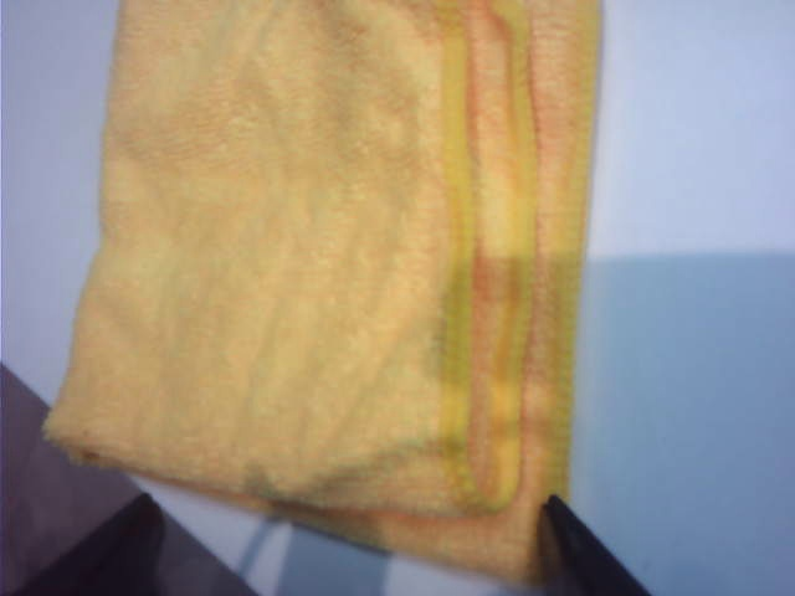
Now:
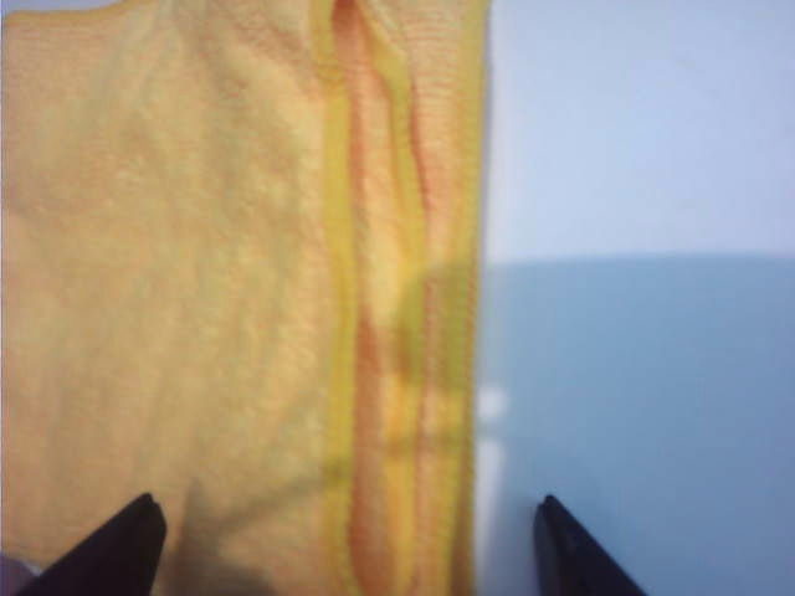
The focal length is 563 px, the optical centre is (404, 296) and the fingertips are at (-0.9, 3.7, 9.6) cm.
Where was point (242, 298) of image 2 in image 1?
[356, 231]
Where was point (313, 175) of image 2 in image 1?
[432, 113]
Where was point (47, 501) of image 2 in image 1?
[164, 414]
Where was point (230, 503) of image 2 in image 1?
[347, 411]
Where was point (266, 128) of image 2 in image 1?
[384, 70]
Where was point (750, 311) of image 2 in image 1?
out of view
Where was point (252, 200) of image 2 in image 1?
[368, 140]
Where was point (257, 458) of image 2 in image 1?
[372, 374]
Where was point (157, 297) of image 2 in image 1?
[270, 233]
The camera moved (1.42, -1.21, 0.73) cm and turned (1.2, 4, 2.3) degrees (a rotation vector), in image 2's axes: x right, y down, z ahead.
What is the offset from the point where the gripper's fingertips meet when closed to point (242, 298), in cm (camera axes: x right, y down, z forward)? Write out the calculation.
In image 1: (356, 231)
Lens distortion: small
Corrected for the turn = (356, 231) rotated by (-1.2, -4, -2.3) degrees = (314, 245)
Shift in x = 314 - 242 = 72 px
Pixels from centre = 314 - 404 = -90 px
Depth = (focal length × move right - pixels from centre × move ahead) / shift = (563 × 1.42 - (-90) × 0.73) / 72 = (799.46 - (-65.7)) / 72 = 865.16 / 72 = 12.0 cm
Right of the camera = (x - centre x) × depth / focal length = (242 - 404) × 12.0 / 563 = -3.5 cm
Down from the camera = (y - centre y) × depth / focal length = (298 - 296) × 12.0 / 563 = 0.0 cm
Offset = (right, down, depth) - fingertips = (-3.5, 0.0, 12.0) - (-0.9, 3.7, 9.6) = (-2.6, -3.7, 2.4) cm
Between the fingers? no
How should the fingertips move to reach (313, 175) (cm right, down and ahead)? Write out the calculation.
In image 1: (432, 113)
Lens distortion: small
Corrected for the turn = (432, 113) rotated by (-1.2, -4, -2.3) degrees = (386, 126)
Shift in x = 386 - 313 = 73 px
Pixels from centre = 386 - 404 = -18 px
Depth = (focal length × move right - pixels from centre × move ahead) / shift = (563 × 1.42 - (-18) × 0.73) / 73 = (799.46 - (-13.14)) / 73 = 812.6 / 73 = 11.1 cm
Right of the camera = (x - centre x) × depth / focal length = (313 - 404) × 11.1 / 563 = -1.8 cm
Down from the camera = (y - centre y) × depth / focal length = (175 - 296) × 11.1 / 563 = -2.4 cm
Offset = (right, down, depth) - fingertips = (-1.8, -2.4, 11.1) - (-0.9, 3.7, 9.6) = (-0.9, -6.1, 1.5) cm
Between the fingers? no
